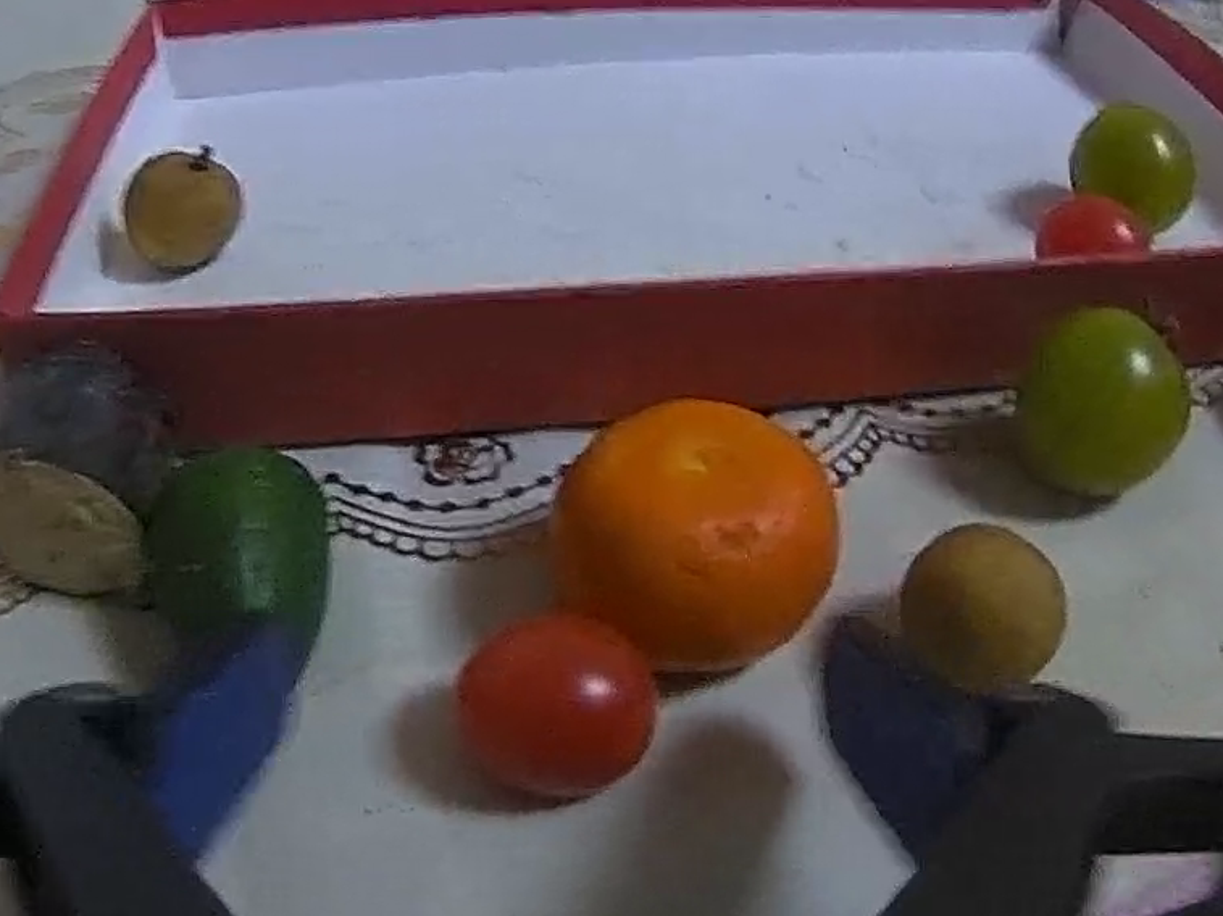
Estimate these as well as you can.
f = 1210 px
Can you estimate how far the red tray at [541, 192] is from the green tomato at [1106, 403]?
approximately 153 millimeters
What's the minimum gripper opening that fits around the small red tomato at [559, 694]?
approximately 26 millimeters
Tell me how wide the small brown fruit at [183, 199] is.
approximately 28 millimeters
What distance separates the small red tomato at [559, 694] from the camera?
approximately 151 millimeters
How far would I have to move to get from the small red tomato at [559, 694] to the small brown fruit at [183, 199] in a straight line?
approximately 159 millimeters
